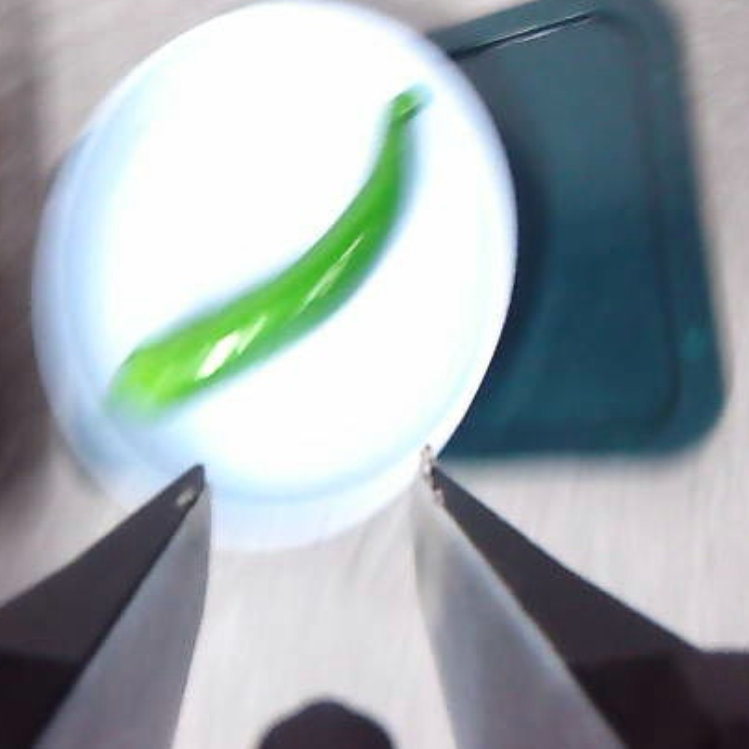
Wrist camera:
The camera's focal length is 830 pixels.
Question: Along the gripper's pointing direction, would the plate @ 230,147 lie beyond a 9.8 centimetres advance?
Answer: yes

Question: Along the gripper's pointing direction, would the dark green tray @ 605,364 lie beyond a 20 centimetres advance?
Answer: no

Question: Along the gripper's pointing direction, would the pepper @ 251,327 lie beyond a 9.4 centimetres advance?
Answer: yes

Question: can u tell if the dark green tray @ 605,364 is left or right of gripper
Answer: right

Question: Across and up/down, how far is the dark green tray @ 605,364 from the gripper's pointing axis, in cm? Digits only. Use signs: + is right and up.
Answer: 9.3, -3.7

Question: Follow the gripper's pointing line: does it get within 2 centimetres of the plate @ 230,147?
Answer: no

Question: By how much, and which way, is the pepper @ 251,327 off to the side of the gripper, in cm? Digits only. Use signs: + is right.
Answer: -2.3

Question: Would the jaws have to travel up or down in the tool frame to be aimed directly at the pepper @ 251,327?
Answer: down

